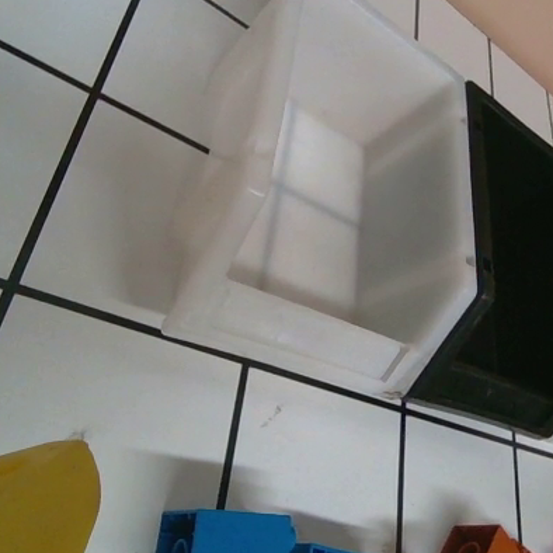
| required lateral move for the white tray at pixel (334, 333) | left |
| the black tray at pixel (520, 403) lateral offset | right: 8.7 cm |
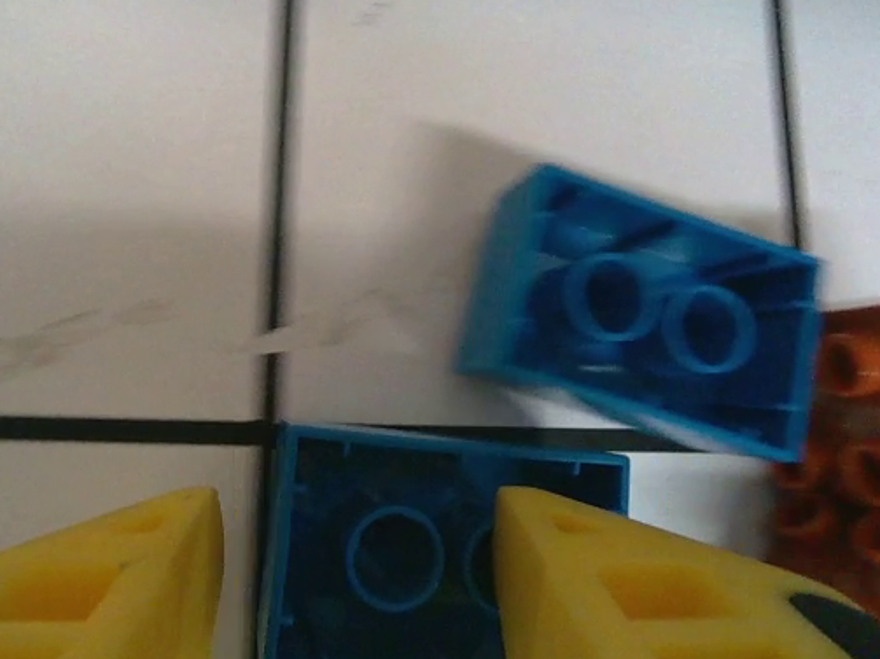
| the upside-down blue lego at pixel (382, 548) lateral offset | right: 0.4 cm |
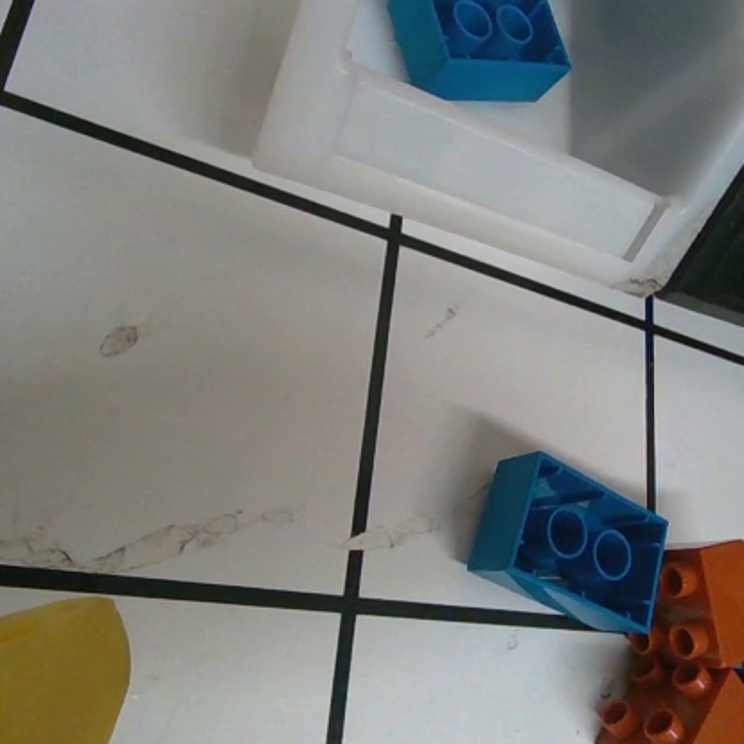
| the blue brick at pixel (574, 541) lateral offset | right: 2.7 cm |
